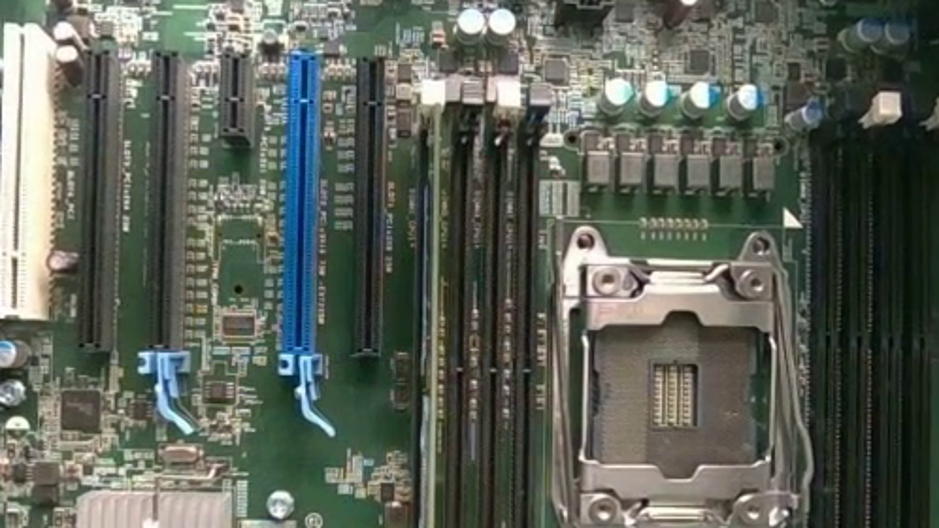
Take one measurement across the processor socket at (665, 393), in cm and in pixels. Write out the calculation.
Real span ≈ 7.9 cm
Edge pixels: (551, 392), (796, 395)
Apparent span = sqrt((796 - 551)^2 + (395 - 392)^2) = 245 px
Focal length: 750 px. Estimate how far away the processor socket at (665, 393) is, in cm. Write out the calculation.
Distance = focal length * real span / apparent span = 750 * 7.9 / 245 = 24.2 cm
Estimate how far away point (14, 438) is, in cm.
22.8
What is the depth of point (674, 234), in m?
0.23
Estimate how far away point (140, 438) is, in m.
0.23
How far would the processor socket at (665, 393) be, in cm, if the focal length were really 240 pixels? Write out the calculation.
Distance = focal length * real span / apparent span = 240 * 7.9 / 245 = 7.7 cm
